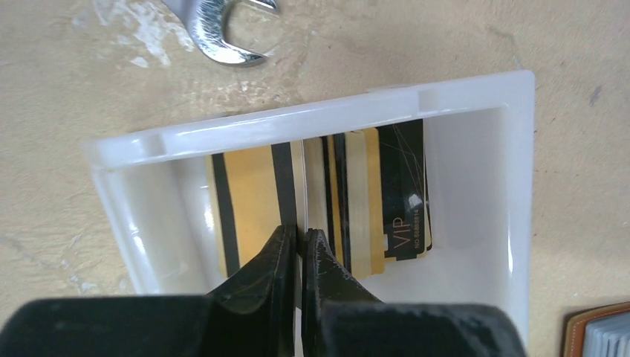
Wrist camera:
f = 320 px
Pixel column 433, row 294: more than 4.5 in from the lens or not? yes
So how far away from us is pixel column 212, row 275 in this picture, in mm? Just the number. 200
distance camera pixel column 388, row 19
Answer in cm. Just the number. 16.8
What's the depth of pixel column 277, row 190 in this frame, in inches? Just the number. 6.0
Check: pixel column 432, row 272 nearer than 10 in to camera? yes
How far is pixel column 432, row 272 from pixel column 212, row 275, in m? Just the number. 0.142
